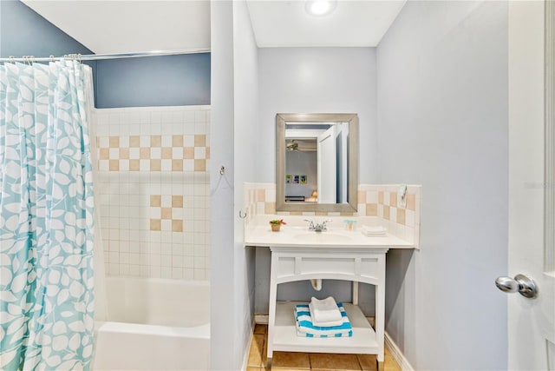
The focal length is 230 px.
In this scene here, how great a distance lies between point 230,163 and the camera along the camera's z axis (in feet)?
3.87

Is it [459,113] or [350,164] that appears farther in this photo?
[350,164]

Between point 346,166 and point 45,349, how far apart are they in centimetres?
215

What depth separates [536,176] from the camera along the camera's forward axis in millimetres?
586

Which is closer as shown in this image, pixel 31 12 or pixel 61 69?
pixel 61 69

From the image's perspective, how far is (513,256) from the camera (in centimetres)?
65

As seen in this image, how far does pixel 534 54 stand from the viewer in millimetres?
590

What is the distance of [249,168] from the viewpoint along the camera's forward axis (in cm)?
164

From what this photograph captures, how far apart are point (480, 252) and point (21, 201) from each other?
210cm

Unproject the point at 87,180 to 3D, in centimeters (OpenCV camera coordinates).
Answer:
(-100, -3, 122)

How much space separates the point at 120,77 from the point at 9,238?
1.51 metres

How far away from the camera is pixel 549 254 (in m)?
0.56

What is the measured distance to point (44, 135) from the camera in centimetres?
119

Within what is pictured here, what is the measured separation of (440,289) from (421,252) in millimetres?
227

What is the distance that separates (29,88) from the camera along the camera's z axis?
118 centimetres

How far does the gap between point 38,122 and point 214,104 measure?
2.96 ft

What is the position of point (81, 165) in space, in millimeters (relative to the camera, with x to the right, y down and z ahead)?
(-1037, -106, 1227)

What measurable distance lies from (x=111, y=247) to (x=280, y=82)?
2.03 meters

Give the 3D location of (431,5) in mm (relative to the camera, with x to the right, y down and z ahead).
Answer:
(822, -958, 1235)

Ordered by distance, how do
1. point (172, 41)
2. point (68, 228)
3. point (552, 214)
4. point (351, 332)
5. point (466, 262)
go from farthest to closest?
point (172, 41), point (351, 332), point (68, 228), point (466, 262), point (552, 214)

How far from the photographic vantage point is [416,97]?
1375 millimetres

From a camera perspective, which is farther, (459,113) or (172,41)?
(172,41)

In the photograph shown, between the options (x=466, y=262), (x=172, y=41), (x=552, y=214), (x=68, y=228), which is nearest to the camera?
(x=552, y=214)
